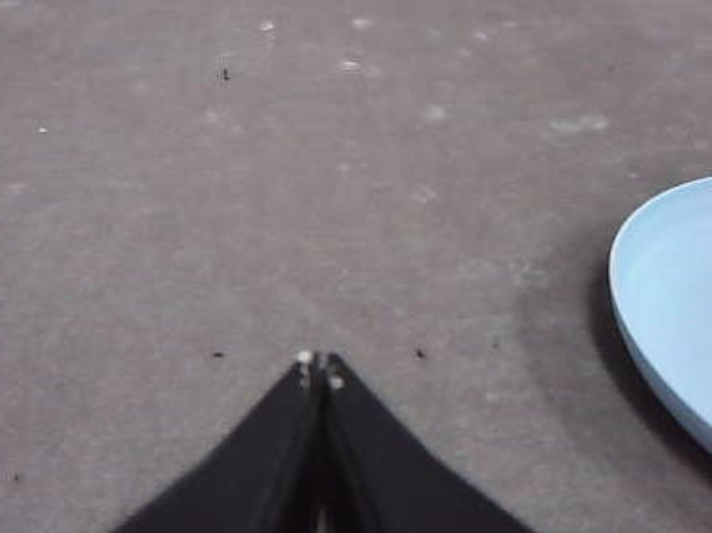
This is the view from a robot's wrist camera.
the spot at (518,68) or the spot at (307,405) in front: The spot at (307,405)
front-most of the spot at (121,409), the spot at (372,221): The spot at (121,409)
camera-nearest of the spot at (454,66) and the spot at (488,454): The spot at (488,454)
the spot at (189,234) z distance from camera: 367 millimetres
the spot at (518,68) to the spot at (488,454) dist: 313 millimetres
